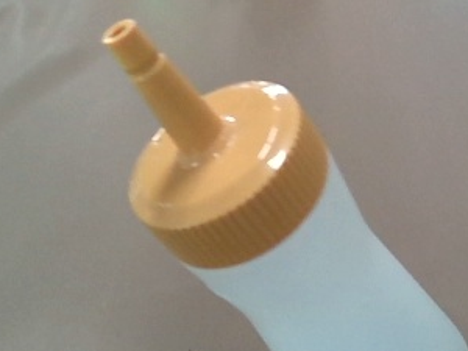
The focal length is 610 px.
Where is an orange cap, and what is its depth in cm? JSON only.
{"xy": [228, 180], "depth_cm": 14.3}
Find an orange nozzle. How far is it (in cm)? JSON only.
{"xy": [194, 125], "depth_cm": 15.0}
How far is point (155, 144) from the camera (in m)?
0.164
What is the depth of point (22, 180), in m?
0.518
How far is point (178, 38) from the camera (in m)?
0.577
